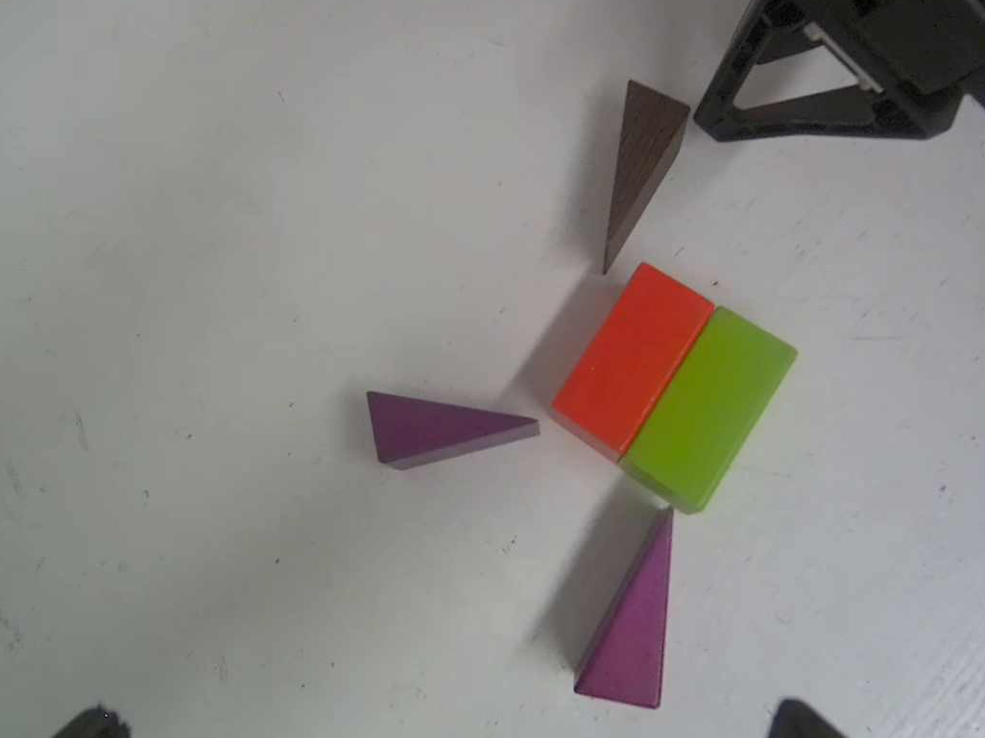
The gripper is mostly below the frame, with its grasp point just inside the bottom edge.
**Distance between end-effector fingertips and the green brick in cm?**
16.3cm.

